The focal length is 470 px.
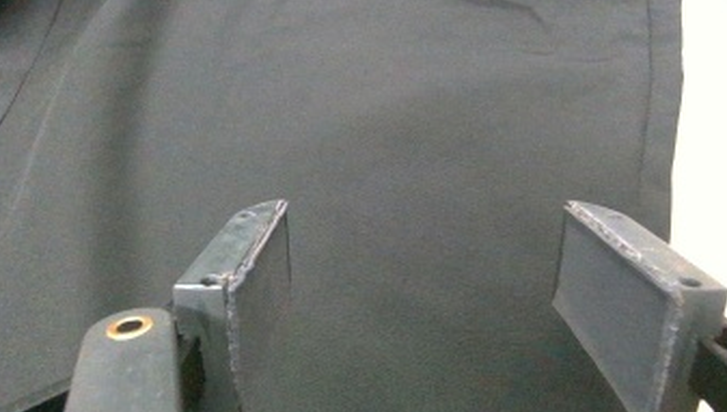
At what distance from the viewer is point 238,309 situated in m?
0.07

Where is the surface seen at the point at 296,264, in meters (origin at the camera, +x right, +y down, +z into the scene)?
(-0.021, 0.019, 0.151)

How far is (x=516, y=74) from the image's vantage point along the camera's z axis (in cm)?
17.9

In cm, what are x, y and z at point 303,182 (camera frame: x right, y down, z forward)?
(-2.1, -0.8, 16.7)

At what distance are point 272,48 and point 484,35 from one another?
0.09 meters

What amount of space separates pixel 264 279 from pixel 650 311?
63 millimetres

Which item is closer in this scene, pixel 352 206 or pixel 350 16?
pixel 352 206

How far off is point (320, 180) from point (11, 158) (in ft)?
0.41

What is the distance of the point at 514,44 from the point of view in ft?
0.61

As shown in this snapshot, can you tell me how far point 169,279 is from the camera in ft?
0.50

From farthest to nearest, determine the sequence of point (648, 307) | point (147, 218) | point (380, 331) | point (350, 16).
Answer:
point (350, 16) > point (147, 218) > point (380, 331) > point (648, 307)

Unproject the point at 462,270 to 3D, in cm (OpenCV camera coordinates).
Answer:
(3.0, 2.0, 14.2)

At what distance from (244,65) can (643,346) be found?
179 millimetres

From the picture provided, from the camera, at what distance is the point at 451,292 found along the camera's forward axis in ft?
0.46

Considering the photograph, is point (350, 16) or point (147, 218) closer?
point (147, 218)

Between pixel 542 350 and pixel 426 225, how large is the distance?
2.00 inches

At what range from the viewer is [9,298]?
0.16m

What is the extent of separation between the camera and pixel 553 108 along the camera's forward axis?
6.60 inches

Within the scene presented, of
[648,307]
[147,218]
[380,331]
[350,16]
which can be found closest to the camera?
[648,307]

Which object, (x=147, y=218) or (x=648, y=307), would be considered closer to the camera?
(x=648, y=307)

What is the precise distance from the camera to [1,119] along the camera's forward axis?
0.20 metres

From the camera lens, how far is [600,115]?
6.44 inches
